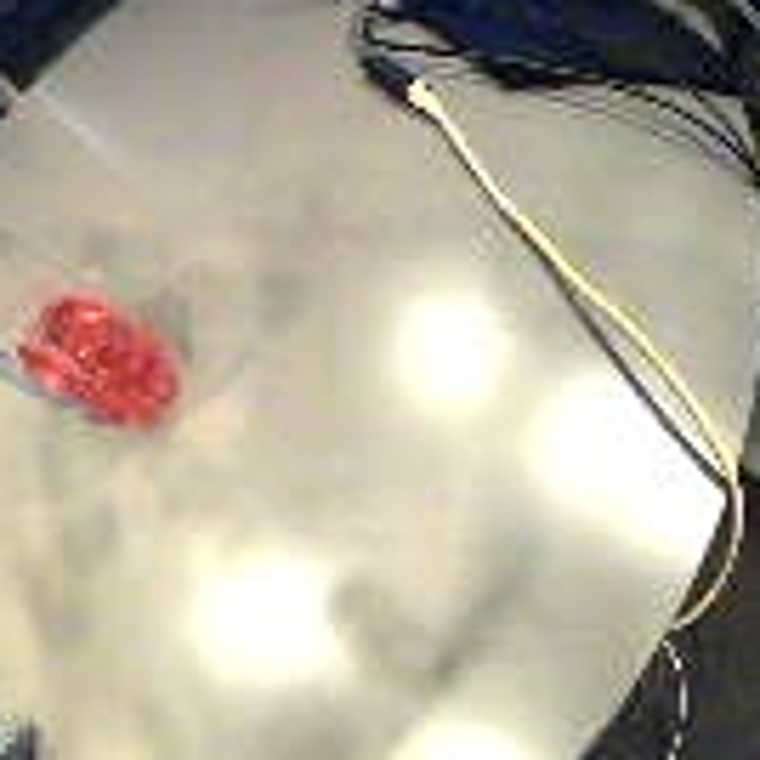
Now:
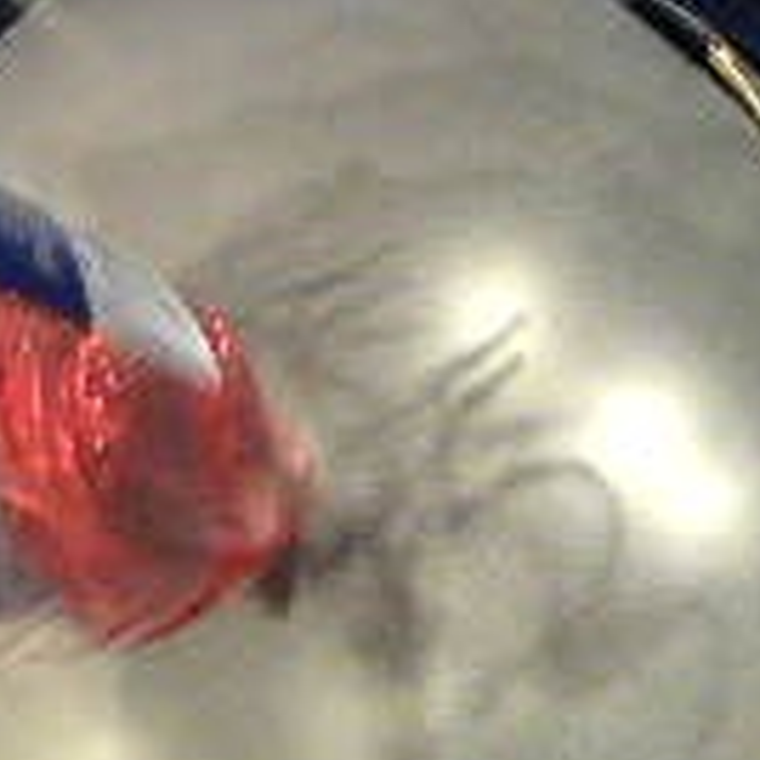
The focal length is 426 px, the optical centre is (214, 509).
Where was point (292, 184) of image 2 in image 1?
[143, 267]
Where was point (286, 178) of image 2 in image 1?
[141, 265]
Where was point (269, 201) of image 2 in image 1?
[133, 278]
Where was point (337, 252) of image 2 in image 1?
[158, 297]
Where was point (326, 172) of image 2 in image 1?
[157, 259]
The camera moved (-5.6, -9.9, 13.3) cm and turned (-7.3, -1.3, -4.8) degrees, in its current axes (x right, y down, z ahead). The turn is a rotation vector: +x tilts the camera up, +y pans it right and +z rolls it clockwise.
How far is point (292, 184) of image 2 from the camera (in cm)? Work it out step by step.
Match in image 1: (143, 267)
Lens distortion: too large to triangulate
Depth by eye ≈ 12.3 cm
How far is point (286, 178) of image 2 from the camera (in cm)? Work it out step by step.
Match in image 1: (141, 265)
Lens distortion: too large to triangulate
Depth by eye ≈ 12.4 cm
